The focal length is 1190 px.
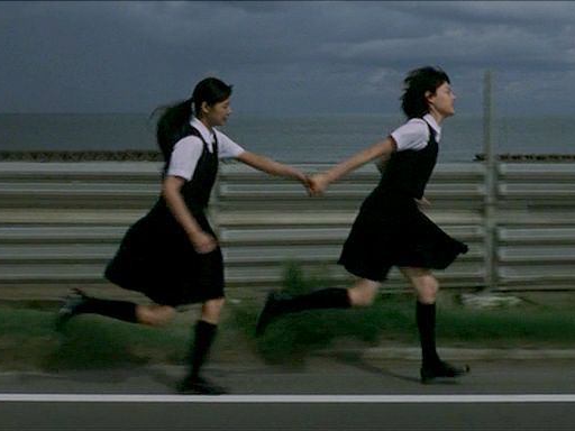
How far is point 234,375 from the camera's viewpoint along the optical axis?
6.90 m

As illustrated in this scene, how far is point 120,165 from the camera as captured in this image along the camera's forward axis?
993 centimetres

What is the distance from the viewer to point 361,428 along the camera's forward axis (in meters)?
5.80

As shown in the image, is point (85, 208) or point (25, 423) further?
point (85, 208)

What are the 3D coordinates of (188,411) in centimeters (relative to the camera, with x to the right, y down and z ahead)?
(-51, 100, 605)

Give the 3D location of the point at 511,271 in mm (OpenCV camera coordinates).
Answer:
(1845, 458, 9841)

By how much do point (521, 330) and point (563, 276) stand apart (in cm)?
234

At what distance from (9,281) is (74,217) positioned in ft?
2.48

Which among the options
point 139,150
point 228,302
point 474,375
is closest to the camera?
point 474,375

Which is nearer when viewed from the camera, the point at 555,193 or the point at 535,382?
the point at 535,382

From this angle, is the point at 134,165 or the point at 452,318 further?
the point at 134,165

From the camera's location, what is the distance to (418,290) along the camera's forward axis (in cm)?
664

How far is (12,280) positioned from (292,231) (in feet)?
7.74

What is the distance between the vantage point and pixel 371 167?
999cm

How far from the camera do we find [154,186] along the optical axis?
9848 mm

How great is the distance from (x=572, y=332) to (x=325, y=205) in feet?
9.28

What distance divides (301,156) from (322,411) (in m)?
4.18

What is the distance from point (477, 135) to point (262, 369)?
3667 mm

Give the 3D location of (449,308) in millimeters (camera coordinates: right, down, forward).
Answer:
(1183, 676, 8704)

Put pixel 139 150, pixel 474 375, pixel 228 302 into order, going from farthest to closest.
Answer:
pixel 139 150, pixel 228 302, pixel 474 375

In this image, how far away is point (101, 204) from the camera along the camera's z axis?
9.90 m

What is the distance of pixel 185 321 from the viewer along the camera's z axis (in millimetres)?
8355

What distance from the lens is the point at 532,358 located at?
729 centimetres
